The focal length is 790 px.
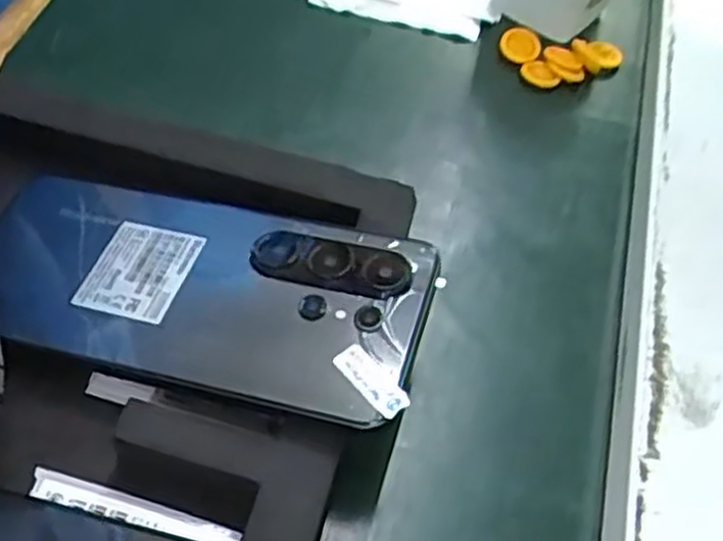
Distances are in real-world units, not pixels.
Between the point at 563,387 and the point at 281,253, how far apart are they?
0.404 ft

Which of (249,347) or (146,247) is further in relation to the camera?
(146,247)

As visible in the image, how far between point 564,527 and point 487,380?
6.2cm

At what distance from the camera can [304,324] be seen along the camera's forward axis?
0.882 ft

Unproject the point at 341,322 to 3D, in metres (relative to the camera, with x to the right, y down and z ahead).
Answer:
(-0.007, 0.017, 0.268)

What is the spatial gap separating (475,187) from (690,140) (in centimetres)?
10.7

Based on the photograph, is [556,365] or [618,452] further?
[556,365]

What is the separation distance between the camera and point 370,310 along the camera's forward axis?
0.268 meters

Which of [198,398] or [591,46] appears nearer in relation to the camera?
[198,398]

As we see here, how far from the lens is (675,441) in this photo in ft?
0.914

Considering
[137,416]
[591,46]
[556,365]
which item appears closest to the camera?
[137,416]

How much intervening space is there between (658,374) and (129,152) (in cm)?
22.3

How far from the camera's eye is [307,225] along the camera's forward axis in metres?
0.295

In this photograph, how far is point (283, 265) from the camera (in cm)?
28.2

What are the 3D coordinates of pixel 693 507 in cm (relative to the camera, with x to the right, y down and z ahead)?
(11.1, 7.9, 26.5)

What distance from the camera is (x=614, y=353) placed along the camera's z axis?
1.033ft

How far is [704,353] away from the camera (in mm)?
302

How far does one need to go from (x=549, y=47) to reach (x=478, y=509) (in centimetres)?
25.7

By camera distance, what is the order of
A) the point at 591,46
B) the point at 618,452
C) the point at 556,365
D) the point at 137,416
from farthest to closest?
the point at 591,46 > the point at 556,365 > the point at 618,452 > the point at 137,416

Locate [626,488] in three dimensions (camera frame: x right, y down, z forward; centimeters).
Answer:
(8.9, 7.3, 26.7)

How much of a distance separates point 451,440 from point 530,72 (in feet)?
0.716

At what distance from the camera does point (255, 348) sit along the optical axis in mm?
265

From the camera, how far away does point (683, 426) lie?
283mm
